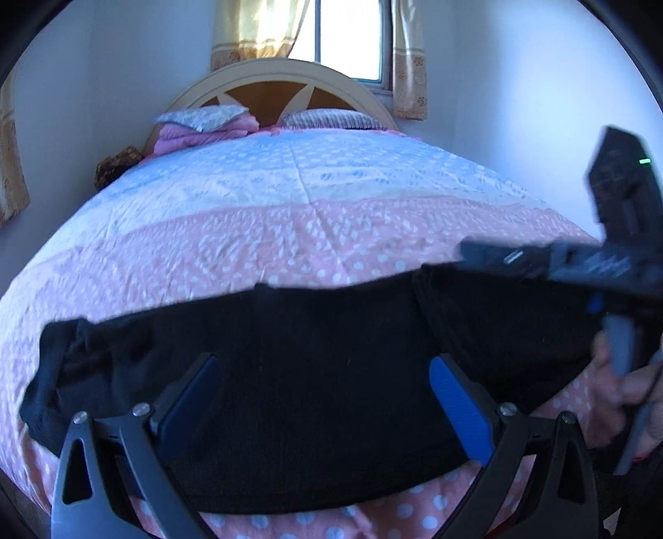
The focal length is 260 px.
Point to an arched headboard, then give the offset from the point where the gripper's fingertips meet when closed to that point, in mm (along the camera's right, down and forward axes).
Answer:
(273, 83), offset (-342, -1395, 1180)

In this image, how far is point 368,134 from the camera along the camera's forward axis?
3.854ft

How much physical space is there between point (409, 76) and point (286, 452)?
2.142 metres

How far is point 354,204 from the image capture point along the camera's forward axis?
390mm

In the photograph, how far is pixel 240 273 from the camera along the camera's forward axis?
25.6cm

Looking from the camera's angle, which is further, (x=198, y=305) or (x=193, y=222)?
(x=193, y=222)

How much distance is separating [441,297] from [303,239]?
179 mm

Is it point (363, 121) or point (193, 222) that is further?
point (363, 121)

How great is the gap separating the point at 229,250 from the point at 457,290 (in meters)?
0.250

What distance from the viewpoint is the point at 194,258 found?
277 mm

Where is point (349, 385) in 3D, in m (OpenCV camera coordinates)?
(0.016, 0.063, 0.148)

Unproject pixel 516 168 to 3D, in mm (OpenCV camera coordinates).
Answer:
(1374, -823, 1284)

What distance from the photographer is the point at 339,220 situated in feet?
1.121

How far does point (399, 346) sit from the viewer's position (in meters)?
0.167

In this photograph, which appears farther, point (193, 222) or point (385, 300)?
point (193, 222)

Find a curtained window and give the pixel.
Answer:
[343,37]

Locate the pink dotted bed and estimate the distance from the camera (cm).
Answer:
(289,231), 32.2 cm

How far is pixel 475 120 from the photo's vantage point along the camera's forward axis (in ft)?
4.942

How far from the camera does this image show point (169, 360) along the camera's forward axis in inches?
5.99

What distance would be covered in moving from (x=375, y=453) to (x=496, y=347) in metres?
0.119
